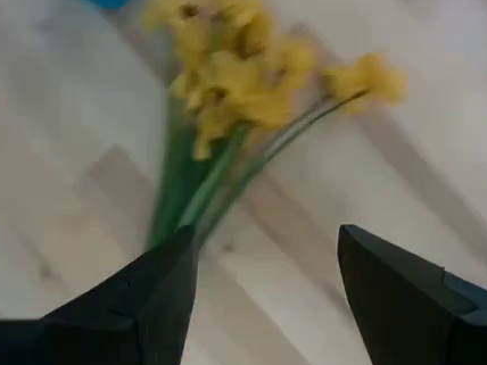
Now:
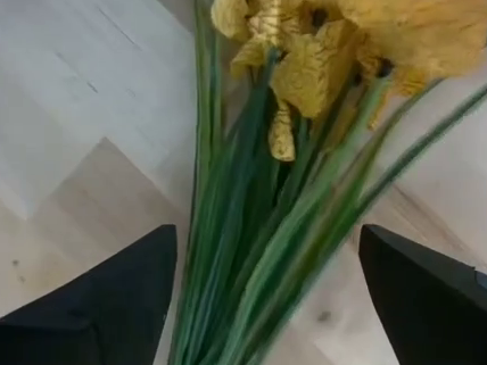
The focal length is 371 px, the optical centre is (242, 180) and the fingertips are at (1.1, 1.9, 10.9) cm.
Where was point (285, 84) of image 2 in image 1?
[204, 123]
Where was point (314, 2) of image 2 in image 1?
[221, 87]
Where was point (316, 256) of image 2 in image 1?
[223, 211]
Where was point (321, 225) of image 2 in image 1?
[225, 192]
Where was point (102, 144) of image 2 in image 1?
[115, 147]
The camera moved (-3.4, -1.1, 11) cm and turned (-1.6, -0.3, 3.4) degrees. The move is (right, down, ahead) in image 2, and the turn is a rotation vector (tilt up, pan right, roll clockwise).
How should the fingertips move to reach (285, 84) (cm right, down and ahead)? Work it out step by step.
In image 1: (204, 123)
Lens distortion: small
Without the rotation = (204, 123) rotated by (1.6, 0.3, -3.4) degrees = (202, 115)
Disparity in x = 202 - 285 = -83 px
Pixels from centre = 202 - 242 = -40 px
Depth = (focal length * move right - pixels from centre * move ahead) / disparity = (371 * (-3.4) - (-40) * 11) / (-83) = (-1261.4 - (-440)) / (-83) = -821.4 / (-83) = 9.9 cm
Right of the camera = (x - centre x) * depth / focal length = (285 - 242) * 9.9 / 371 = 1.1 cm
Down from the camera = (y - centre y) * depth / focal length = (84 - 180) * 9.9 / 371 = -2.6 cm
From the fingertips = (right, down, depth) - fingertips = (1.1, -2.6, 9.9) - (1.1, 1.9, 10.9) = (0.0, -4.5, -1.0) cm
Would closing now pinch that exact spot? no
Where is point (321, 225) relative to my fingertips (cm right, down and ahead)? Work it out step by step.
In image 1: (225, 192)
Lens distortion: small
Without the rotation = (225, 192) rotated by (1.6, 0.3, -3.4) degrees = (227, 183)
Disparity in x = 227 - 321 = -94 px
Pixels from centre = 227 - 242 = -15 px
Depth = (focal length * move right - pixels from centre * move ahead) / disparity = (371 * (-3.4) - (-15) * 11) / (-94) = (-1261.4 - (-165)) / (-94) = -1096.4 / (-94) = 11.7 cm
Right of the camera = (x - centre x) * depth / focal length = (321 - 242) * 11.7 / 371 = 2.5 cm
Down from the camera = (y - centre y) * depth / focal length = (225 - 180) * 11.7 / 371 = 1.4 cm
From the fingertips = (right, down, depth) - fingertips = (2.5, 1.4, 11.7) - (1.1, 1.9, 10.9) = (1.4, -0.5, 0.8) cm
Would closing now pinch that exact spot? maybe
